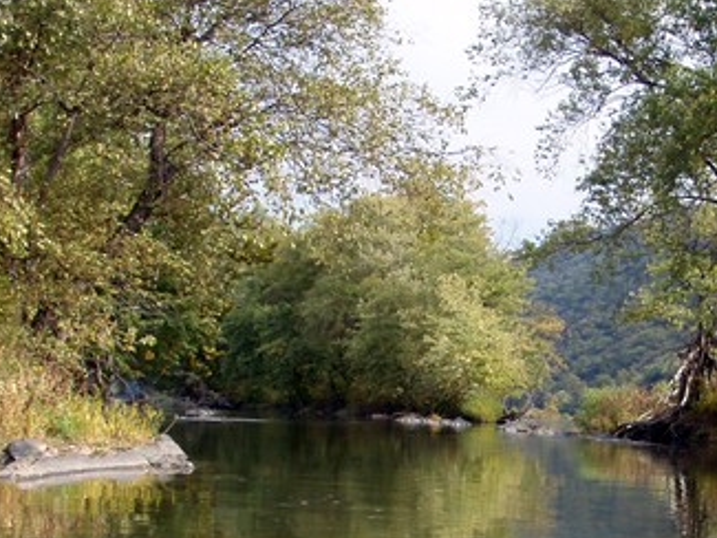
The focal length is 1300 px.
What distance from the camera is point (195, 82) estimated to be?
2084cm

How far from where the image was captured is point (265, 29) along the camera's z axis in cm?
2430

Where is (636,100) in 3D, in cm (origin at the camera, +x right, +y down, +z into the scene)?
(657, -399, 3069)

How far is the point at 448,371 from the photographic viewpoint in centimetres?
5562

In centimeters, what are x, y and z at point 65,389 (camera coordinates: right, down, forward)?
(-447, 187, 2051)

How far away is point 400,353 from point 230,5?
1423 inches

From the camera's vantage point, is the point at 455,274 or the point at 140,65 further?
the point at 455,274

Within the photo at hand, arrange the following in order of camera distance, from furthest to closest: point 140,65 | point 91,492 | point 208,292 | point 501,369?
1. point 501,369
2. point 208,292
3. point 140,65
4. point 91,492

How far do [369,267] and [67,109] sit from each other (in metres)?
40.2

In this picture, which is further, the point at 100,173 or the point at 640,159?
the point at 640,159

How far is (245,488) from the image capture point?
15.1m

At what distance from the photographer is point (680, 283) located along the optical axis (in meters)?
33.6

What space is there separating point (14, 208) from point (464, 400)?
4049 cm

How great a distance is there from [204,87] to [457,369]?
35676mm

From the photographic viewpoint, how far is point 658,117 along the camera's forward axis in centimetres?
2862

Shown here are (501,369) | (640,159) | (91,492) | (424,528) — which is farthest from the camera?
(501,369)

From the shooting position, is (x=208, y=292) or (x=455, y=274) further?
(x=455, y=274)

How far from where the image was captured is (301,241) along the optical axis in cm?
2628

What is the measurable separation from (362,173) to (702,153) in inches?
369

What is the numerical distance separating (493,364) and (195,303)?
31.4 meters

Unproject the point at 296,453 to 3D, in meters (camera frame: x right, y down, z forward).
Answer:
(-1.17, 3.54, 25.03)

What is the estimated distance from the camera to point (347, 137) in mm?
23518

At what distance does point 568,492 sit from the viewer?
1698cm
